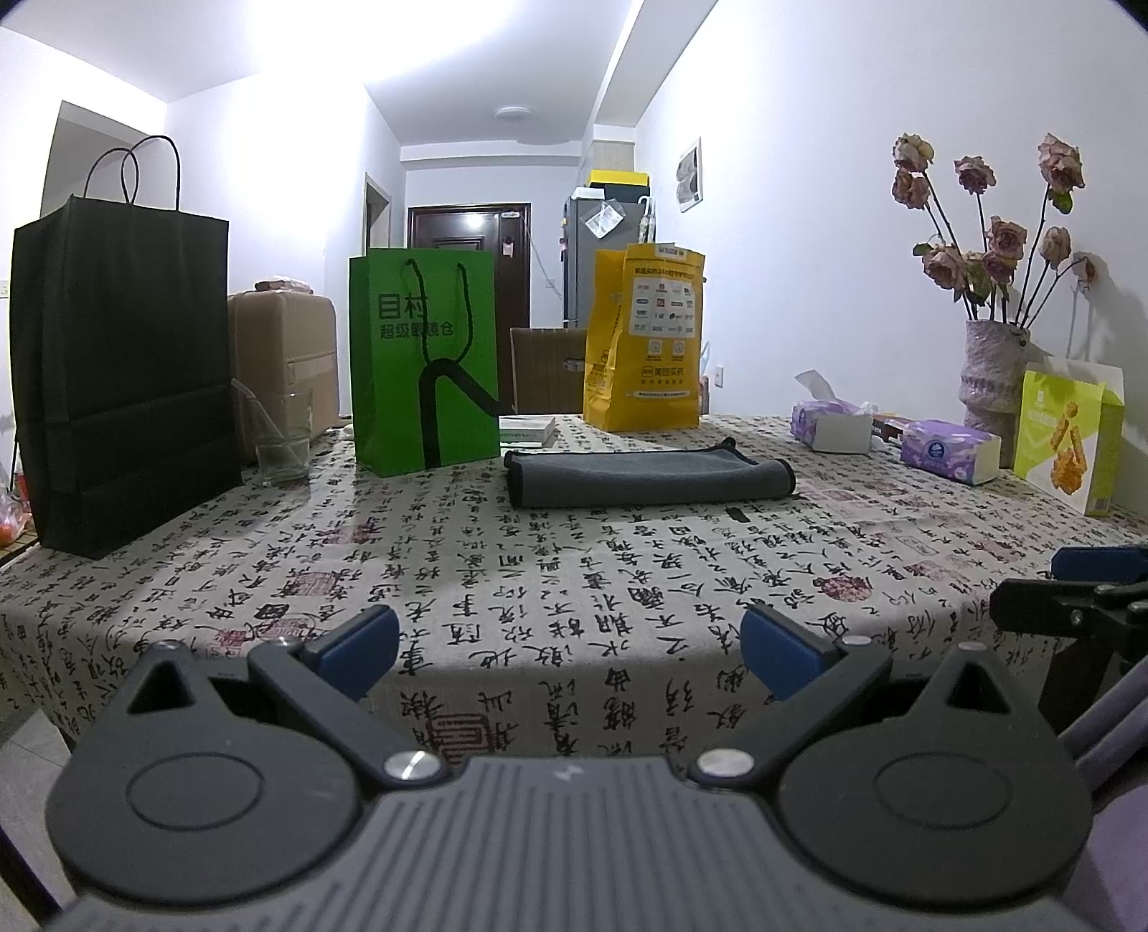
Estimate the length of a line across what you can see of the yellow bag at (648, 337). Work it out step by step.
Physical span ≈ 19.2 cm
Opposite edges: (587, 335), (700, 340)
Span in pixels = sqrt((700 - 587)^2 + (340 - 335)^2) = 113 px
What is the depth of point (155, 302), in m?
0.388
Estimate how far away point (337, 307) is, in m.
2.985
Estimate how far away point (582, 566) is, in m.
0.385
